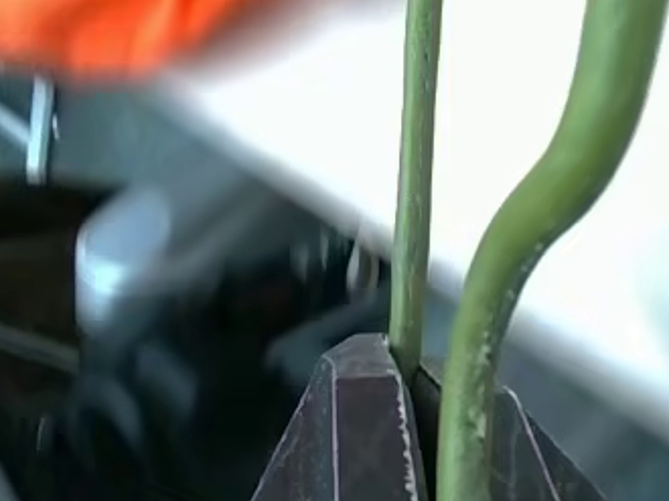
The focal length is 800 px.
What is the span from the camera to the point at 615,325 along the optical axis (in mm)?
159

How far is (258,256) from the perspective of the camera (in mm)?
480

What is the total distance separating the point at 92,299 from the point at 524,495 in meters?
0.45

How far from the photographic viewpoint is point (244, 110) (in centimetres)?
22.5

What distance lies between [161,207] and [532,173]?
1.464 feet

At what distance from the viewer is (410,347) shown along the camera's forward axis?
0.09 m

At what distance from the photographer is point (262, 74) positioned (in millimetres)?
218

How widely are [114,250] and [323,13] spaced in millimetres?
307

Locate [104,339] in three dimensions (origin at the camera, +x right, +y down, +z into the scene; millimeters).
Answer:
(-116, 45, 403)

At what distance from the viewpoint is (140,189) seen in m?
0.51

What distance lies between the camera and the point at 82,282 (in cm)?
49.1

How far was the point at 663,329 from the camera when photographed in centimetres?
15.3

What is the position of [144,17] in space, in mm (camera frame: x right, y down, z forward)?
(-52, -64, 225)

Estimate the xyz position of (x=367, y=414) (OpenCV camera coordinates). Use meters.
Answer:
(0.003, 0.015, 0.071)

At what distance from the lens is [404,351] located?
0.09 m
